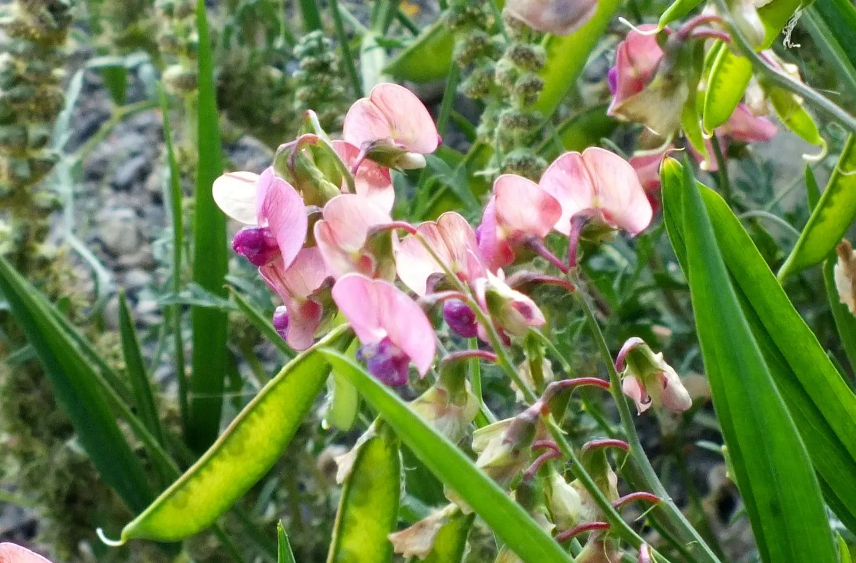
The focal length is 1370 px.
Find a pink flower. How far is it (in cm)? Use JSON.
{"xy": [386, 327], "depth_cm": 26.1}
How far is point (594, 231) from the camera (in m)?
0.30
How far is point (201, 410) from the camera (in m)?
0.56
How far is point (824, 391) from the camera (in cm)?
30.2
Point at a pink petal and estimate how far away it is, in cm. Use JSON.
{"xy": [283, 214], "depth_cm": 27.7}
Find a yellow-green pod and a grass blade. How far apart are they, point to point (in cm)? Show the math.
Yellow-green pod: pixel (236, 453), depth ≈ 28.0 cm
Grass blade: pixel (138, 372), depth ≈ 52.5 cm
Gap in the image plane ≈ 7.2 cm
Depth gap = 52.5 − 28.0 = 24.5 cm
Total distance = √(gap in the image plane² + depth gap²) = √(7.2² + 24.5²) = 25.5 cm
